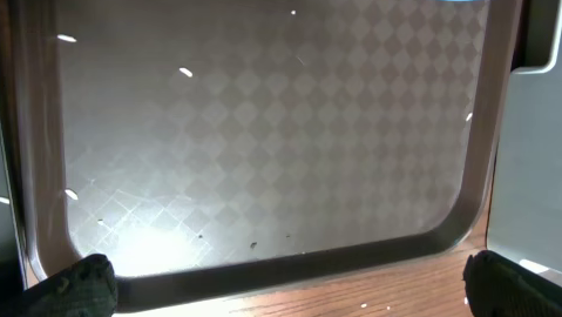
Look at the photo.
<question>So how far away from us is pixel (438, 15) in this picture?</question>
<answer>Roughly 9.8 in</answer>
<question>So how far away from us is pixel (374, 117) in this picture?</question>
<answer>Roughly 9.8 in</answer>
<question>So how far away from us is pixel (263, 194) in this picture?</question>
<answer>Roughly 9.1 in</answer>
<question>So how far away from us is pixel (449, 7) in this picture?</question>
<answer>Roughly 9.9 in</answer>
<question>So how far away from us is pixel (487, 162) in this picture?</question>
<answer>Roughly 11.3 in</answer>
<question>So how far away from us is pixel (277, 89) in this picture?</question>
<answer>Roughly 8.6 in</answer>
